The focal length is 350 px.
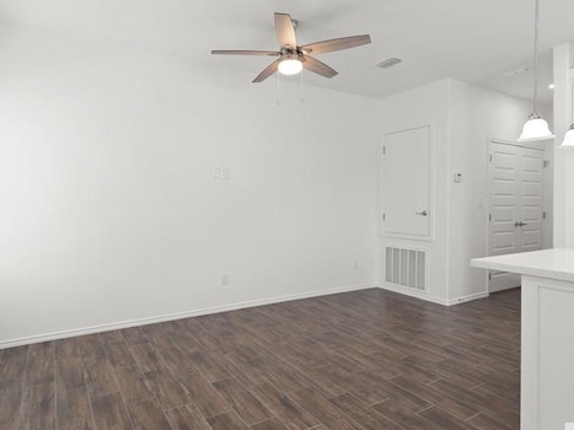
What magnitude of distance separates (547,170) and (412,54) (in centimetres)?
376

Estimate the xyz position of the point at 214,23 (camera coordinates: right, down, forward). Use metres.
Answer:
(-0.67, -1.74, 3.13)

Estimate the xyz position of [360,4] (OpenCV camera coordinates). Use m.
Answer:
(0.60, -1.74, 2.91)

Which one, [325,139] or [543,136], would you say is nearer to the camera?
[543,136]

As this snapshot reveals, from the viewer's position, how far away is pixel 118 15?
9.68 feet

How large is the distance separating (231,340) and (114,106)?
266 centimetres

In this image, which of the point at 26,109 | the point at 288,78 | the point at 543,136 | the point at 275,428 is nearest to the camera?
the point at 275,428

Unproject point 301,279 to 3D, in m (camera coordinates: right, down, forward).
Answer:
(0.19, 0.88, 4.93)

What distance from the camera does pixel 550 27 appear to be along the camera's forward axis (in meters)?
3.37

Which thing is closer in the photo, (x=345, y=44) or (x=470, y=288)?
(x=345, y=44)

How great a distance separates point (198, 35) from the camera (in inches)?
131

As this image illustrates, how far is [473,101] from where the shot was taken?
16.3ft

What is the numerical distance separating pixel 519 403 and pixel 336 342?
1443 millimetres

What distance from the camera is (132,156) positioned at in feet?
12.0

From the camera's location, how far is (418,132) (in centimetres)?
504

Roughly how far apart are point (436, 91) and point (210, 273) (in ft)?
12.3

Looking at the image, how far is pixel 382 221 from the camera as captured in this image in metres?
5.58

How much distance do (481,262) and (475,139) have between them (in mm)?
3428

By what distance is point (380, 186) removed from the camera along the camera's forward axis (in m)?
5.60

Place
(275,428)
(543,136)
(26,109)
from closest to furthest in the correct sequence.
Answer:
(275,428) → (543,136) → (26,109)

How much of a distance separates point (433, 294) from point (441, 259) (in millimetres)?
487

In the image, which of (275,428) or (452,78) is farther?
(452,78)

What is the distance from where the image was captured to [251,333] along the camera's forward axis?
361 cm
